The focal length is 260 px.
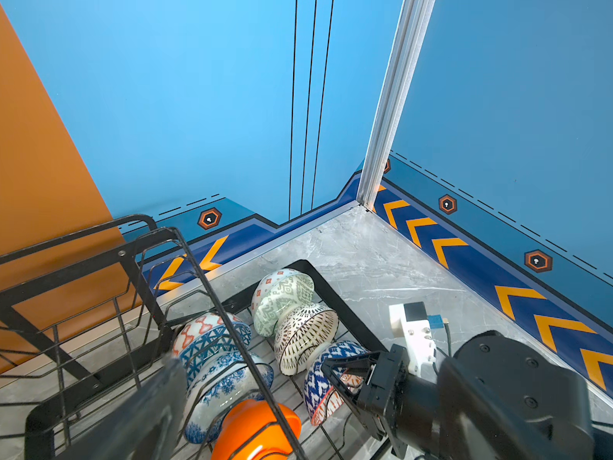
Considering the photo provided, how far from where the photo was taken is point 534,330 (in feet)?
1.796

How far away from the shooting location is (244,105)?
42.2 centimetres

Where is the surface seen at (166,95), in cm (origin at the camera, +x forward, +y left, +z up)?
(34.9, 18.6, 16.8)

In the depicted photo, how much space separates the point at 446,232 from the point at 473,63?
342 mm

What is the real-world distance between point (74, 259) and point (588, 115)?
0.796m

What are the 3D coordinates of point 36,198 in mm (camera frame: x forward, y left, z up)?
(326, 331, 36)

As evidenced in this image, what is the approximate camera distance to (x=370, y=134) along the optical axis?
0.668 meters

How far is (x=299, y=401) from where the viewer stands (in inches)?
15.39

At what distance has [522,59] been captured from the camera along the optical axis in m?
0.413

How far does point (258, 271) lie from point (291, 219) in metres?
0.158

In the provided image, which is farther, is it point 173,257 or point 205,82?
point 173,257

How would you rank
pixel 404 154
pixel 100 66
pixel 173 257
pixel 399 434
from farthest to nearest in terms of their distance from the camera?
1. pixel 404 154
2. pixel 173 257
3. pixel 100 66
4. pixel 399 434

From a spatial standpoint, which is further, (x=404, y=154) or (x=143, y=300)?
(x=404, y=154)

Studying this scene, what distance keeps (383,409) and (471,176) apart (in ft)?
1.621

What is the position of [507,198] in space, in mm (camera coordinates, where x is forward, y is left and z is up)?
(501, -399, 59)

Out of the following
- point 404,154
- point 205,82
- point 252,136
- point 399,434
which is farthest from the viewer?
point 404,154

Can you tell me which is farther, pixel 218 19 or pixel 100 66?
pixel 218 19

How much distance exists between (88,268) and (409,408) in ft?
1.077

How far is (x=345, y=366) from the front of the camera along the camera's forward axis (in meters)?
0.316

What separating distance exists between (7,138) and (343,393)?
44.2 cm

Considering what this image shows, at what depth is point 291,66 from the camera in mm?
433

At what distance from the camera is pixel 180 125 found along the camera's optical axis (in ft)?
1.250

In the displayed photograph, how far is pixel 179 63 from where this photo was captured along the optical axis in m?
0.337
